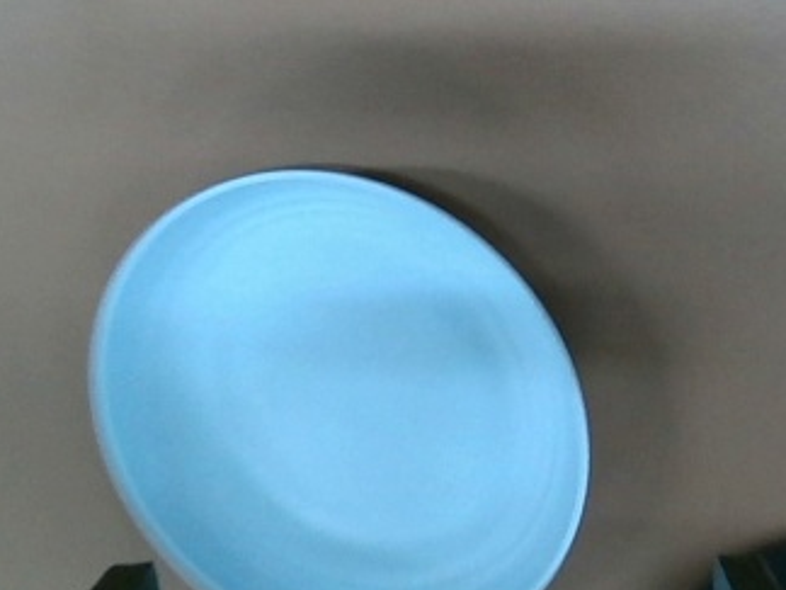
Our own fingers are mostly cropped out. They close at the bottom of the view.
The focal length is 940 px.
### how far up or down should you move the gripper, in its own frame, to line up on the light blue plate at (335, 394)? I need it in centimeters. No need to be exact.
down: 3cm

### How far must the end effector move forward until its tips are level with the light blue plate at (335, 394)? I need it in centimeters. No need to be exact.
21cm

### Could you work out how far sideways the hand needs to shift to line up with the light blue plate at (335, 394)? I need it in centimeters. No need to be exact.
left: 5cm

